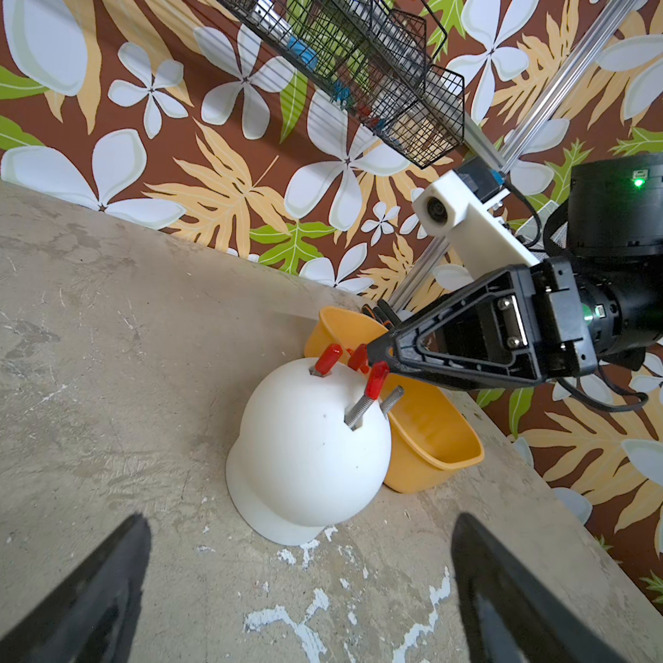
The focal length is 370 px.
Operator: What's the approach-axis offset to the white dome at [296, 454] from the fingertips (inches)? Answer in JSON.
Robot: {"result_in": 5}
